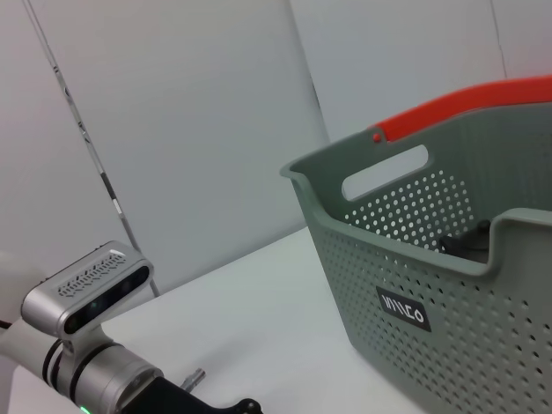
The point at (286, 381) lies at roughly 0.53 m from the camera.
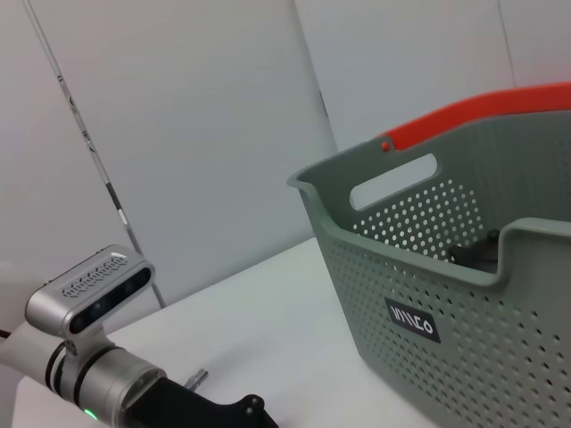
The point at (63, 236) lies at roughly 0.81 m from the camera.
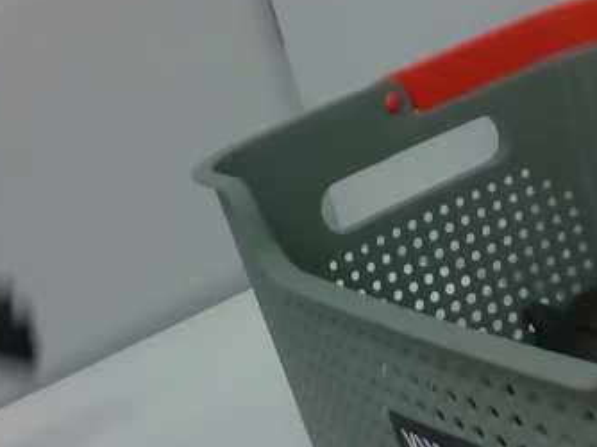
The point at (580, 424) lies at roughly 0.29 m from the camera.
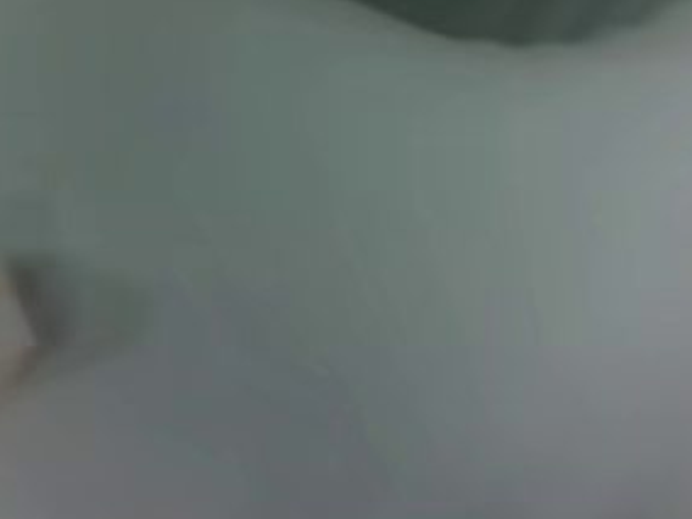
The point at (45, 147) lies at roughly 0.23 m from the camera.
